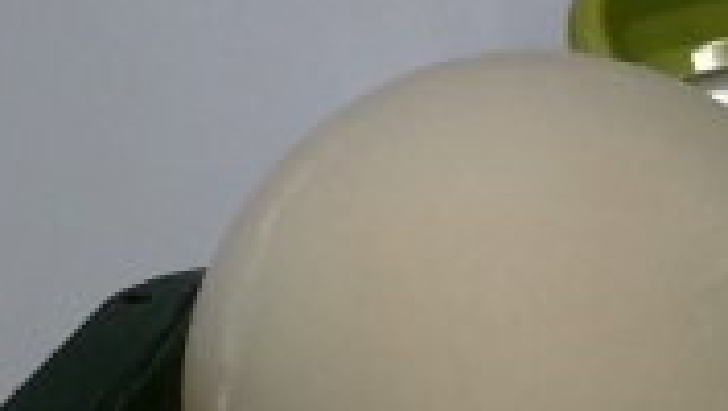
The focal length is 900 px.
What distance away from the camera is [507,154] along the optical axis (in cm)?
7.8

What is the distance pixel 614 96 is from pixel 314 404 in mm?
38

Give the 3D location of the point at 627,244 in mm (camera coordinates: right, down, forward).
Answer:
(23, 3, 75)

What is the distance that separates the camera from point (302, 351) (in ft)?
0.253

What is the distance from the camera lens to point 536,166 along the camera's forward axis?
7.7cm

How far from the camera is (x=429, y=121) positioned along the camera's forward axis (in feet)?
0.264

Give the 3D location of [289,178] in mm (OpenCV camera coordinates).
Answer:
(-7, -2, 83)

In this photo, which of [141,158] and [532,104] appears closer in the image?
[532,104]

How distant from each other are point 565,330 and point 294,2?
196 millimetres

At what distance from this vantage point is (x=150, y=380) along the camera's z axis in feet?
0.257

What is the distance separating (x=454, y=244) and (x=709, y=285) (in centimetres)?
2.2

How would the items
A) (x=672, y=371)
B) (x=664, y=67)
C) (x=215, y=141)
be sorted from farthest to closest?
1. (x=215, y=141)
2. (x=664, y=67)
3. (x=672, y=371)

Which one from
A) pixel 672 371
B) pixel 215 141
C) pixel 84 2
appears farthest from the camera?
pixel 84 2

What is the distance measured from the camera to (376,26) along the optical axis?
0.248 meters

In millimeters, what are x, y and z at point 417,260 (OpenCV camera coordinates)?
(5, 5, 76)

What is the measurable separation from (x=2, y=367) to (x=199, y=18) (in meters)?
0.107

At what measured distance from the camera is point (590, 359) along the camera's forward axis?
0.240ft

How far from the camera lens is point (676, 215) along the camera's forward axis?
0.246 ft

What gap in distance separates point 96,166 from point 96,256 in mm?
26

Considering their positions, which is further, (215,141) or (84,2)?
(84,2)

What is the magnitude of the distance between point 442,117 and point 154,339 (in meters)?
0.034

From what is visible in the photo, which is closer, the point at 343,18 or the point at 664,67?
the point at 664,67

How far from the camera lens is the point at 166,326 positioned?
8.7 cm
